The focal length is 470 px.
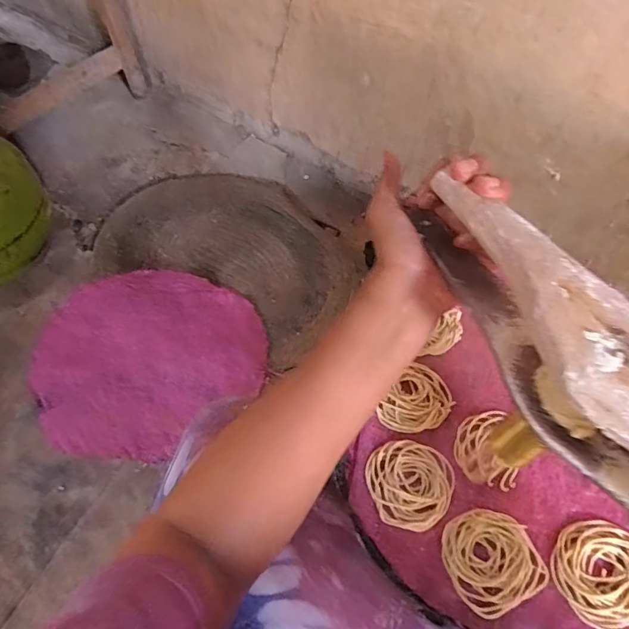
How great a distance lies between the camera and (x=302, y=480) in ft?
1.012

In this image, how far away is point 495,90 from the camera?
64.1 centimetres

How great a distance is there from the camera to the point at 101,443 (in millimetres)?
663

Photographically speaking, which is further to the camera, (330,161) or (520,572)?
(330,161)

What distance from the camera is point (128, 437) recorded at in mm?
678

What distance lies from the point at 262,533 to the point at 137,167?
0.940 metres

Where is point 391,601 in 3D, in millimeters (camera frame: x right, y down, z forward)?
(61, 227, 373)

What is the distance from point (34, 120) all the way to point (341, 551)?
3.450 feet

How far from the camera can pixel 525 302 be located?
24.9 cm

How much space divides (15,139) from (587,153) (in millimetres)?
1071

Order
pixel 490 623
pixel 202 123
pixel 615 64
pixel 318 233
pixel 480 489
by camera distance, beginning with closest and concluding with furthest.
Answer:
1. pixel 490 623
2. pixel 480 489
3. pixel 615 64
4. pixel 318 233
5. pixel 202 123

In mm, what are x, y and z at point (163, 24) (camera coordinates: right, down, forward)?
(-327, -627, 1022)

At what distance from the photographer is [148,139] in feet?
3.498

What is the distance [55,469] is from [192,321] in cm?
28.4

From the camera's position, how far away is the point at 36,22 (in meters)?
1.310

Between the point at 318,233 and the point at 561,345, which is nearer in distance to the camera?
the point at 561,345

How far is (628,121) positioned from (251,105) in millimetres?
688

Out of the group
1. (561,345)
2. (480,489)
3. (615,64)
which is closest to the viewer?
(561,345)

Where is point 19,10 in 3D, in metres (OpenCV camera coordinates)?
(-0.865, -0.893, 1.386)

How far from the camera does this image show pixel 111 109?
3.686 feet

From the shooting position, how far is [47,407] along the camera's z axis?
68.3 cm

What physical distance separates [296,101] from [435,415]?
0.704 meters
